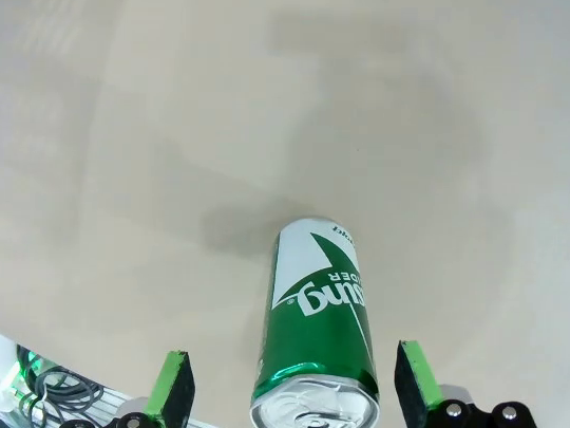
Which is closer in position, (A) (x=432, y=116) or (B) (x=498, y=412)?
(B) (x=498, y=412)

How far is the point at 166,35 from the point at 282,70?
0.07 meters

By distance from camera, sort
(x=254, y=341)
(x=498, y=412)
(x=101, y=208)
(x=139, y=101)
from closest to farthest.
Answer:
(x=498, y=412), (x=139, y=101), (x=101, y=208), (x=254, y=341)

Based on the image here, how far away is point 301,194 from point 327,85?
6.6 centimetres

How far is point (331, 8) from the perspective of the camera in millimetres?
185

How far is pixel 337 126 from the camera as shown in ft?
0.69

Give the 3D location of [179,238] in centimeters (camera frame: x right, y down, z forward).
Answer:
(-6.9, 1.6, 24.4)

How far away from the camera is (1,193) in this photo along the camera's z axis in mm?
238

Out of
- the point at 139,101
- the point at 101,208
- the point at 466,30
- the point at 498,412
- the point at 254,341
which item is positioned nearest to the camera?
the point at 498,412

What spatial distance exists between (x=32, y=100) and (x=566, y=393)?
1.777 ft

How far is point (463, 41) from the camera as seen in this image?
0.18 metres

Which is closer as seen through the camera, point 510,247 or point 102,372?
point 510,247

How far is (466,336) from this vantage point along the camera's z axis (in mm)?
265

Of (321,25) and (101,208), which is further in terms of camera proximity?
(101,208)

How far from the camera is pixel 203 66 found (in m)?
0.20

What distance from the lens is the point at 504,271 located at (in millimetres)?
240

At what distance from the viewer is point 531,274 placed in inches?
9.42

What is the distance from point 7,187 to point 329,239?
23.7 centimetres

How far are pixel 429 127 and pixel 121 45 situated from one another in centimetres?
18.5

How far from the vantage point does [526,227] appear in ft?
0.74

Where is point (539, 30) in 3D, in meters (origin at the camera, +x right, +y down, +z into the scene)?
(0.153, -0.113, 0.175)

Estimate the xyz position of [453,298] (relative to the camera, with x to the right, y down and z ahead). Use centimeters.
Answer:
(12.1, 5.9, 25.1)

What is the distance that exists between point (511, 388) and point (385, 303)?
0.580 feet
